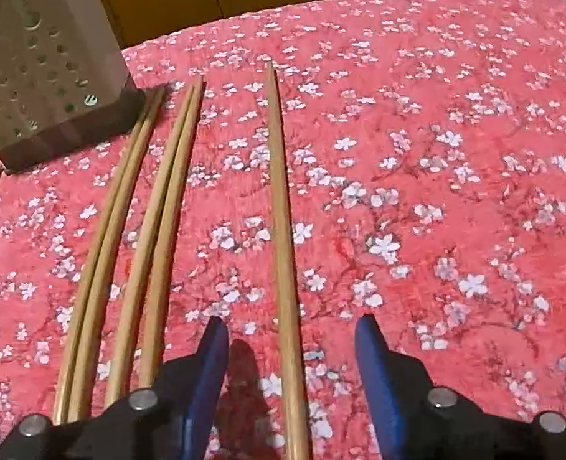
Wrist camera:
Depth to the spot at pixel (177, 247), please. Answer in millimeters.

169 mm

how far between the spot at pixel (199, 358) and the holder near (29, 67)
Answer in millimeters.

223 mm

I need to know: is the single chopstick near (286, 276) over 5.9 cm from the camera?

yes

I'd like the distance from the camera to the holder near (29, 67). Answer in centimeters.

19.3 cm

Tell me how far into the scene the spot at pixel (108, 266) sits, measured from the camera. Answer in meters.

0.165 m

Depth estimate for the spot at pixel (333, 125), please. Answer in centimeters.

20.3 cm

